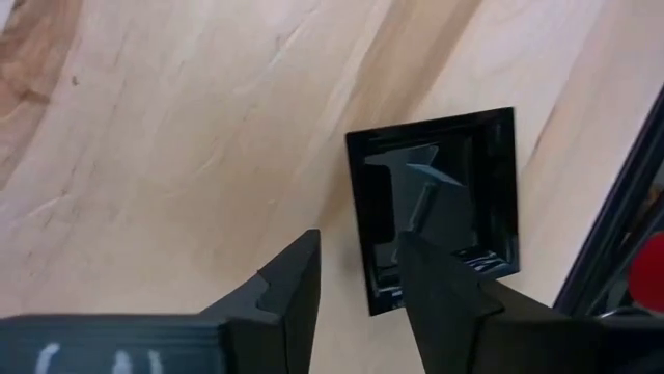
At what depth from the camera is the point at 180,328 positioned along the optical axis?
0.034m

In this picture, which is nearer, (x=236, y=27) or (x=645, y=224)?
(x=236, y=27)

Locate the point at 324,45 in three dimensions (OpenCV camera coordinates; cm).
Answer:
(-0.4, -5.2, 12.0)

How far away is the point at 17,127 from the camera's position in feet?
0.322

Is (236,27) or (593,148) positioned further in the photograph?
(593,148)

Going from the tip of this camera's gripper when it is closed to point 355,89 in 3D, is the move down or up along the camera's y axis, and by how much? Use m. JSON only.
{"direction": "up", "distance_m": 0.056}

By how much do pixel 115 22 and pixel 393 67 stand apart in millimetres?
93

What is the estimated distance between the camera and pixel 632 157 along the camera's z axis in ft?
0.537

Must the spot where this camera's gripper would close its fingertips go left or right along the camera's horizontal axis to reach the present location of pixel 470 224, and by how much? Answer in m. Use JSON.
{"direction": "right", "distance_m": 0.044}

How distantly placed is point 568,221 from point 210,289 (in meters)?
0.170

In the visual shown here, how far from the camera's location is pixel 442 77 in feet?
0.443

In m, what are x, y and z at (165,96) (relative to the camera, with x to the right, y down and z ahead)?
(-0.055, -0.030, 0.108)

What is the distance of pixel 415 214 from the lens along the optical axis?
12.5 cm

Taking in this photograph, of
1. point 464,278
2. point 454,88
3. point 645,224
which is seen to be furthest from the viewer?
point 645,224

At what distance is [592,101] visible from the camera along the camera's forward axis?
0.159 metres

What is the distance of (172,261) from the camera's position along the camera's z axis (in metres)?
0.117

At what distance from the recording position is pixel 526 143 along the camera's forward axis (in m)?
0.152

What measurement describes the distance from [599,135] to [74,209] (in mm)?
224

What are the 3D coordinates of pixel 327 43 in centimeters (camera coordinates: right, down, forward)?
(-0.2, -5.3, 12.0)

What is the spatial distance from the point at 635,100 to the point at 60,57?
24.2 centimetres

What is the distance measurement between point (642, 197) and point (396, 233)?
5.24 inches

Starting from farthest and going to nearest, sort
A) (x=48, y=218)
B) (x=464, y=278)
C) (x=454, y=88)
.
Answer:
(x=454, y=88), (x=48, y=218), (x=464, y=278)

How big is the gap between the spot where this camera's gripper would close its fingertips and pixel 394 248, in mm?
20

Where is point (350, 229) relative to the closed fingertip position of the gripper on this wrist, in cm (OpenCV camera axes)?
(-0.4, -0.4, 2.4)

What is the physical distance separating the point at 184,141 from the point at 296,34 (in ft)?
0.174

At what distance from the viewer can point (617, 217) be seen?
0.165 meters

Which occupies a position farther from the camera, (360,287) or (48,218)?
(360,287)
